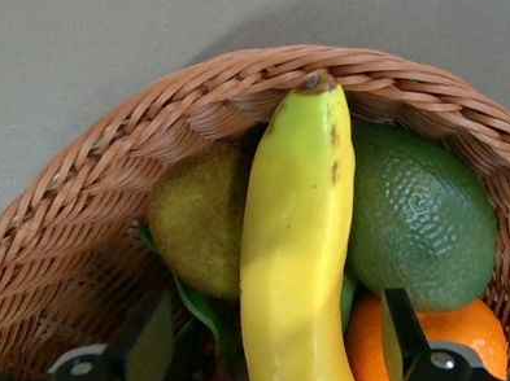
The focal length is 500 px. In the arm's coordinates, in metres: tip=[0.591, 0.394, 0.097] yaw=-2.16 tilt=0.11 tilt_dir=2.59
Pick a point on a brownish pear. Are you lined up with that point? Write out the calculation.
Brownish pear: pixel (203, 222)
Spot straight below the gripper: (277, 297)
Error right in the image ~ -0.030 m
Error up in the image ~ 0.016 m
Image right, in the arm's axes = (cos(yaw), sin(yaw)) = (cos(-2.16), sin(-2.16)) = (-0.556, -0.831)
Image up, in the arm's axes = (-sin(yaw), cos(yaw)) = (0.831, -0.556)
Move = error right * image right + error up * image up = -0.030 * (-0.556, -0.831) + 0.016 * (0.831, -0.556) = (0.030, 0.016) m
New position = tip + move = (0.591, 0.394) + (0.030, 0.016) = (0.621, 0.410) m
Distance to move = sqrt(0.030**2 + 0.016**2) = 0.034 m
Lined up (within 0.02 m)? 0.034 >= 0.02, so no
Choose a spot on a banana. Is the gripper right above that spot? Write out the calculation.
Banana: pixel (300, 254)
Spot straight below the gripper: (277, 297)
Error right in the image ~ 0.008 m
Error up in the image ~ 0.016 m
Image right, in the arm's axes = (cos(yaw), sin(yaw)) = (cos(-2.16), sin(-2.16)) = (-0.556, -0.831)
Image up, in the arm's axes = (-sin(yaw), cos(yaw)) = (0.831, -0.556)
Move = error right * image right + error up * image up = 0.008 * (-0.556, -0.831) + 0.016 * (0.831, -0.556) = (0.009, -0.016) m
New position = tip + move = (0.591, 0.394) + (0.009, -0.016) = (0.600, 0.378) m
Distance to move = sqrt(0.009**2 + (-0.016)**2) = 0.018 m
Lined up (within 0.02 m)? 0.018 < 0.02, so yes
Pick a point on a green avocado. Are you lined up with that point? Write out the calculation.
Green avocado: pixel (415, 217)
Spot straight below the gripper: (277, 297)
Error right in the image ~ 0.050 m
Error up in the image ~ 0.023 m
Image right, in the arm's axes = (cos(yaw), sin(yaw)) = (cos(-2.16), sin(-2.16)) = (-0.556, -0.831)
Image up, in the arm's axes = (-sin(yaw), cos(yaw)) = (0.831, -0.556)
Move = error right * image right + error up * image up = 0.050 * (-0.556, -0.831) + 0.023 * (0.831, -0.556) = (-0.009, -0.054) m
New position = tip + move = (0.591, 0.394) + (-0.009, -0.054) = (0.582, 0.340) m
Distance to move = sqrt((-0.009)**2 + (-0.054)**2) = 0.055 m
Lined up (within 0.02 m)? 0.055 >= 0.02, so no
